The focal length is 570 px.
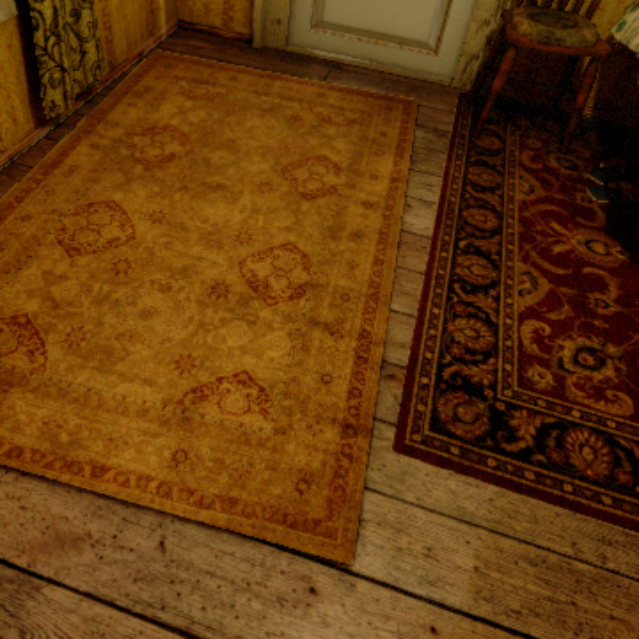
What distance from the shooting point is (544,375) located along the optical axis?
2045 mm

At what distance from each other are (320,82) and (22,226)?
6.34 ft

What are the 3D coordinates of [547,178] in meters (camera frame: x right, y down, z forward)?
(1.14, -0.73, 2.87)

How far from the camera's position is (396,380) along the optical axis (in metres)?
1.96

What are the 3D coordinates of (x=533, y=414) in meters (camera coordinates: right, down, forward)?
(0.68, 0.29, 1.93)

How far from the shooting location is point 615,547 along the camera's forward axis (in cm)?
170

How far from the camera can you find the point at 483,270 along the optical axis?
2.36 meters

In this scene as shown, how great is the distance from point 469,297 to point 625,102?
6.50 ft

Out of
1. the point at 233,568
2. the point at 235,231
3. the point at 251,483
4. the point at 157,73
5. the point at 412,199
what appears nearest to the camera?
the point at 233,568

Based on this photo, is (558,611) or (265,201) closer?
(558,611)

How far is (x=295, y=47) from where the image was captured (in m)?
3.53

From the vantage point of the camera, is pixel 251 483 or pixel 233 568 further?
pixel 251 483

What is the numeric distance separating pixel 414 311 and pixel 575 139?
1.77 metres

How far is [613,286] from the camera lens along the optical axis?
2.40 meters

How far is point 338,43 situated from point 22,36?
194cm

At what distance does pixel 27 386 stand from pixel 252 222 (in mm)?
1076

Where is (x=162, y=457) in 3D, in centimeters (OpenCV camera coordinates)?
(-45, 38, 166)

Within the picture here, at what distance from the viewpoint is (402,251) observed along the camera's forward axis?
239 cm

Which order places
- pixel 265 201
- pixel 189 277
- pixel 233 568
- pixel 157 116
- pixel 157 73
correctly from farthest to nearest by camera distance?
pixel 157 73 > pixel 157 116 > pixel 265 201 > pixel 189 277 > pixel 233 568

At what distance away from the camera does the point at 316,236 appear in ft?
7.73

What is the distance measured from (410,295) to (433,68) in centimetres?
195

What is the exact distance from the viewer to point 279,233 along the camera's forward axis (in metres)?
2.34

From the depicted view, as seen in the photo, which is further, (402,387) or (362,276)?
(362,276)
